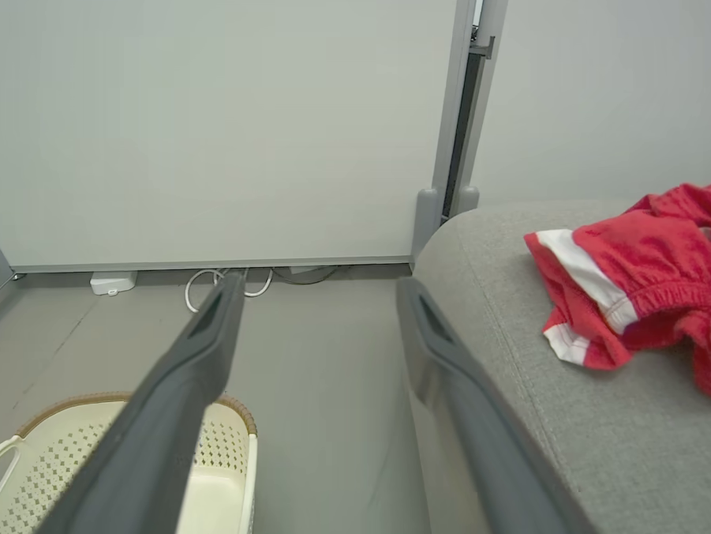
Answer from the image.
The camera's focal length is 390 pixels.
The camera's distance to the point at column 259, row 39 comes out to 588 millimetres.
The camera's distance to the point at column 102, row 336 comes out to 735 millimetres.
Measured point to point, the point at column 531, row 100 and the point at column 36, row 92 are 846 millimetres apart.
Between the point at column 457, row 237 and the point at column 36, row 92, the nearer to the camera turns out to be the point at column 457, row 237.
Relative to the camera, the point at column 360, row 107 sits at a depth of 662 millimetres.
In camera coordinates, the point at column 531, row 100 has a depth of 676 millimetres.
The camera's distance to the point at column 579, row 158 comes out to 745 millimetres.
